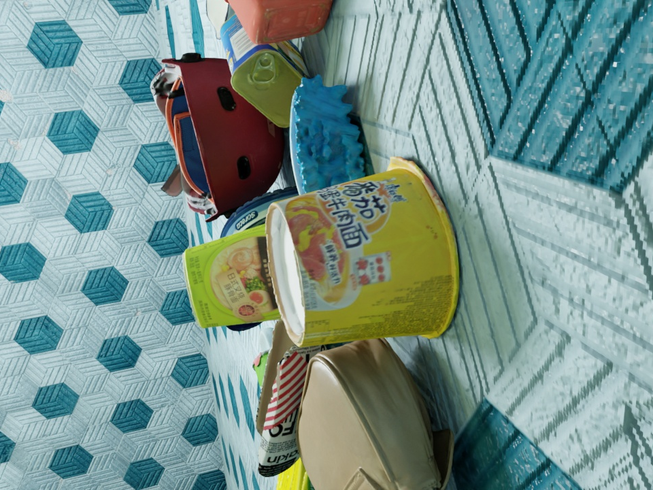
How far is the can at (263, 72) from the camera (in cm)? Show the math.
Opposite edges: (232, 16), (287, 127)
True size ≈ 12.8 cm
Size in pixels = sqrt((287 - 232)^2 + (127 - 16)^2) = 124 px
Focal length ≈ 620 px
Depth = focal length * true size / size in pixels = 620 * 12.8 / 124 = 64.0 cm
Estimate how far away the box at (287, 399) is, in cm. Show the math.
Opposite edges: (296, 345), (267, 476)
True size ≈ 14.0 cm
Size in pixels = sqrt((296 - 267)^2 + (476 - 345)^2) = 134 px
Depth = focal length * true size / size in pixels = 620 * 14.0 / 134 = 64.8 cm
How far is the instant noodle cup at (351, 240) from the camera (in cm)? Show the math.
Opposite edges: (268, 251), (457, 251)
True size ≈ 14.4 cm
Size in pixels = 457 - 268 = 189 px
Depth = focal length * true size / size in pixels = 620 * 14.4 / 189 = 47.2 cm
